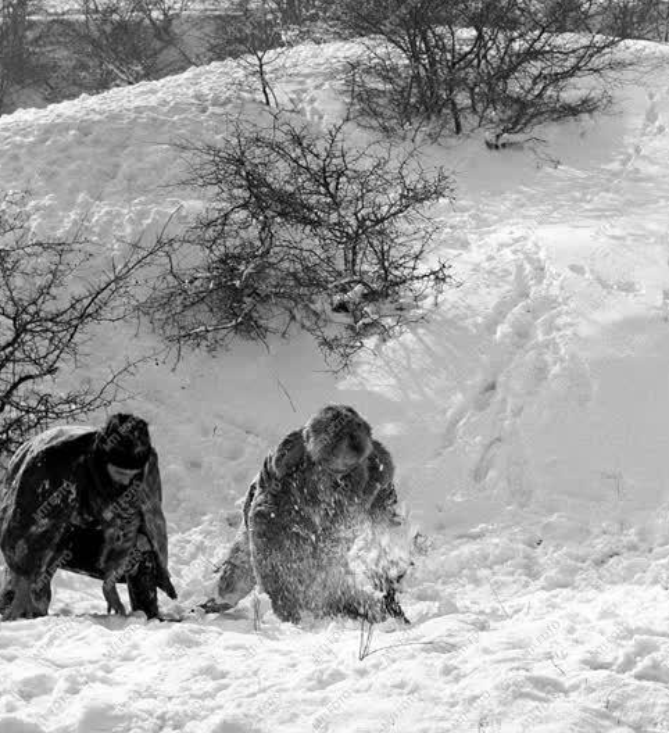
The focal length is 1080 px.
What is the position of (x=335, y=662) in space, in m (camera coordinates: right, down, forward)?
(0.00, 1.15, 4.17)

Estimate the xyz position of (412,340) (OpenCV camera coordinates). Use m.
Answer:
(0.81, -0.27, 11.18)

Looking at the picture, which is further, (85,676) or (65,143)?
(65,143)

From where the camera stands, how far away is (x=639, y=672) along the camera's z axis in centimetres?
403

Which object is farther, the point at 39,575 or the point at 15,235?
the point at 15,235

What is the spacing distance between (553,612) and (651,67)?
11911 mm

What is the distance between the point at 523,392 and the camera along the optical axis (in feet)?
32.8

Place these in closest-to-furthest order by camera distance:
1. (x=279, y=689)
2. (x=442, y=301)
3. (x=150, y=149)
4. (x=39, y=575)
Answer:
(x=279, y=689) → (x=39, y=575) → (x=442, y=301) → (x=150, y=149)

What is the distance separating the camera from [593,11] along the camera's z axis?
18628mm

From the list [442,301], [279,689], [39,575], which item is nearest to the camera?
[279,689]

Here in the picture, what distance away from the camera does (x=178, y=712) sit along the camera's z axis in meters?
3.80

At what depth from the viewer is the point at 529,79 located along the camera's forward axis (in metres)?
15.3

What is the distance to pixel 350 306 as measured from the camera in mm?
11773

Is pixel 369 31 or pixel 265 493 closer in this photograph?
pixel 265 493

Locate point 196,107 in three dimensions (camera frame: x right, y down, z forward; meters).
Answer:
(-1.97, -3.69, 15.47)

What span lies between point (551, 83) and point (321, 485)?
410 inches

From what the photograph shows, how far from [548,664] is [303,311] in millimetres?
8035

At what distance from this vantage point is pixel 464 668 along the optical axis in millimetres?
4051

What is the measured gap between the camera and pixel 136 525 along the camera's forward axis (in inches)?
240

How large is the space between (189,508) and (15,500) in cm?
351

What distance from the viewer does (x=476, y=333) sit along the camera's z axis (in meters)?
11.0

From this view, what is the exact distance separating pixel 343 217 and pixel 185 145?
334cm

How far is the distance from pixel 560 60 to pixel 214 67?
5419 millimetres
